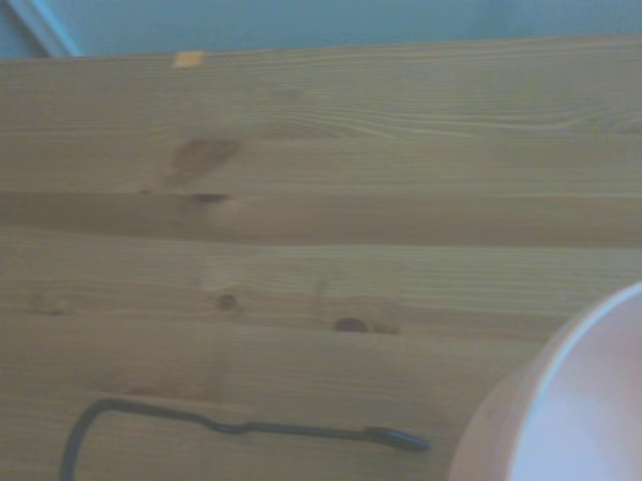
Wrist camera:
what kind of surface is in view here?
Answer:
it's a light brown wooden surface with visible grain and a few dark knots.
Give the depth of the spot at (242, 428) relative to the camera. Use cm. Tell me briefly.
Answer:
It's 34.2 cm away.
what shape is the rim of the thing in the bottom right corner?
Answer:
curved, like part of a circle
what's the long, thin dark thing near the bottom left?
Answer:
it looks like a dark cable or bent rod, though it's too blurry to be certain.
